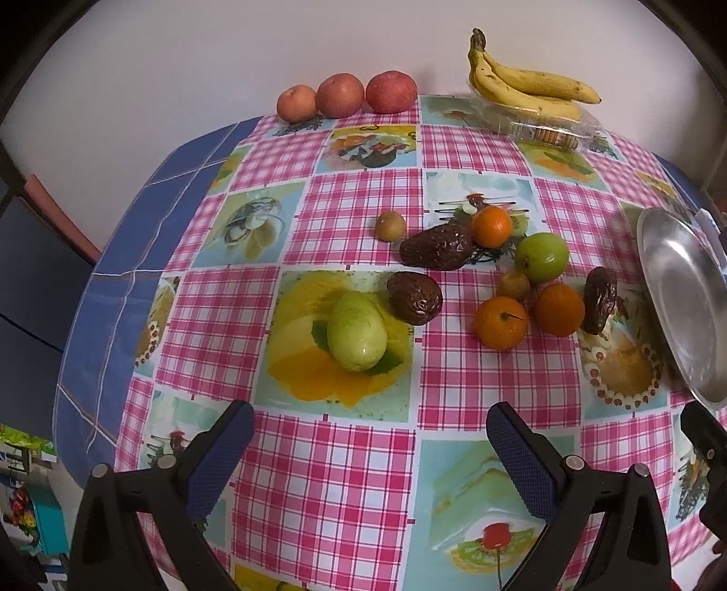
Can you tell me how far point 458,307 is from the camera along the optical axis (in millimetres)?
198

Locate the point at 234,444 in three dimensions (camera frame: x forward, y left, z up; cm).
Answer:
(8.5, 4.8, -4.5)

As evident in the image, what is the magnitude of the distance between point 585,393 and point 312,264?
24.2cm

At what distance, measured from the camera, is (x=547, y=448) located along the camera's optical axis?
0.224 feet

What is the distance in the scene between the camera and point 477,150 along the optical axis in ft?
0.868

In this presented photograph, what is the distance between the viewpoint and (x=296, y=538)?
141mm

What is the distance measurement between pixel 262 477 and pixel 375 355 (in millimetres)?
119

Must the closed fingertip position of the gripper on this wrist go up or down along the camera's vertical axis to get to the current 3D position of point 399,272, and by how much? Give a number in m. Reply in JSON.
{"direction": "up", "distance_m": 0.069}

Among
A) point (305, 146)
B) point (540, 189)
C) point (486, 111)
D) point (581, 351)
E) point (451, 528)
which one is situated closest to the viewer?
point (451, 528)

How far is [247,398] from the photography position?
0.192 metres

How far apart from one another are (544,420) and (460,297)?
11.0 centimetres

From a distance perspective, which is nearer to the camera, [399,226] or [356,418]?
[356,418]

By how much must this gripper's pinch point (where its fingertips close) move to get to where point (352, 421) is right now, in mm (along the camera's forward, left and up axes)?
(45, 10, -32)

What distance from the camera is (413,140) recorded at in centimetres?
28.8

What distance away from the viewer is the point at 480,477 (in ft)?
0.482

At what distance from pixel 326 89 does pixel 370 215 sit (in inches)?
10.30

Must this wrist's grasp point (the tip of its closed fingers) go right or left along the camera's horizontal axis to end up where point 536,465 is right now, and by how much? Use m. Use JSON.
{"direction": "right", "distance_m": 0.051}

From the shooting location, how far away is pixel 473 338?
0.613 ft

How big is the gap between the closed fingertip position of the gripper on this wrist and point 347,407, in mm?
56

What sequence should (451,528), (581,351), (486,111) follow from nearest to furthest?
(451,528) < (581,351) < (486,111)

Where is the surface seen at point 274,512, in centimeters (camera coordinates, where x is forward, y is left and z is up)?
(15.1, 6.5, -13.3)

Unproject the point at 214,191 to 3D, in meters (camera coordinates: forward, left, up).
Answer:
(0.314, 0.212, 0.177)

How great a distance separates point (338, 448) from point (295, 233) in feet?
0.636

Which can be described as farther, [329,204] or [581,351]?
[329,204]

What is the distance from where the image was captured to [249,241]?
258 millimetres

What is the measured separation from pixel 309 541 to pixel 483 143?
0.429 m
